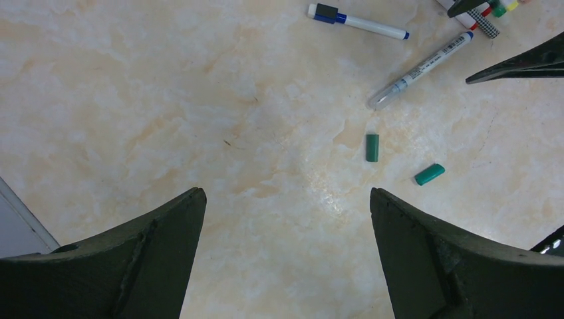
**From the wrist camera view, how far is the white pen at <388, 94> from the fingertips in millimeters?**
212 mm

